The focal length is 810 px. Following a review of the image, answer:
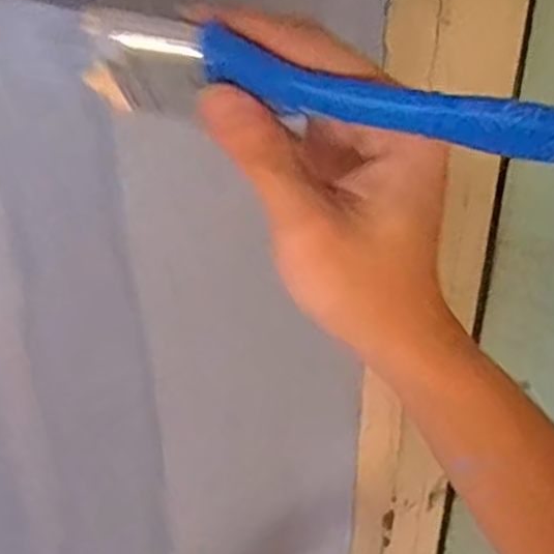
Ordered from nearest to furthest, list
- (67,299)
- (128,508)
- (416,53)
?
1. (67,299)
2. (416,53)
3. (128,508)

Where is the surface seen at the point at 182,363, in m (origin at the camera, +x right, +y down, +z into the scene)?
(-0.052, 0.048, 0.451)

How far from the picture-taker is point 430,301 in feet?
0.925

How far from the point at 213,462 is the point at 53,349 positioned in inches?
6.39

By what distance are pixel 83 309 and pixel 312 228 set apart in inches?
6.79

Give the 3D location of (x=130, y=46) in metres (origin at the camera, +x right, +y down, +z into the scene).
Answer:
(-0.042, -0.067, 0.233)

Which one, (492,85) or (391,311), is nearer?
(391,311)

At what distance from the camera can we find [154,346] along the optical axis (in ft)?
1.421

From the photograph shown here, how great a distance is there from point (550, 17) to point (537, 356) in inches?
9.52

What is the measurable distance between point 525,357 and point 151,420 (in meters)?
0.281

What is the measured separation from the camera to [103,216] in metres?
0.370

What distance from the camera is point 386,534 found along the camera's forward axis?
0.675 meters

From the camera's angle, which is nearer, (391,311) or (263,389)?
(391,311)

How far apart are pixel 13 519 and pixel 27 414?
65 millimetres

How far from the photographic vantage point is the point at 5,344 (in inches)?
14.35

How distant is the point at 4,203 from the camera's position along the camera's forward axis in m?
0.333

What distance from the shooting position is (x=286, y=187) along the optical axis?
0.250 metres

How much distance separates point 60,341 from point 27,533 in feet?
0.386

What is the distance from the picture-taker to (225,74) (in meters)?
0.234

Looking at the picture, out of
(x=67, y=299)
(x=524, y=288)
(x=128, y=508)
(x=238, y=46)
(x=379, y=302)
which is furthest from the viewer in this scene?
(x=524, y=288)

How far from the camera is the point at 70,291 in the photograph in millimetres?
377

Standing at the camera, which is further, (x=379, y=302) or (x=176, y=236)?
(x=176, y=236)

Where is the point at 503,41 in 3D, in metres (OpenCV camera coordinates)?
(0.133, -0.138, 0.466)
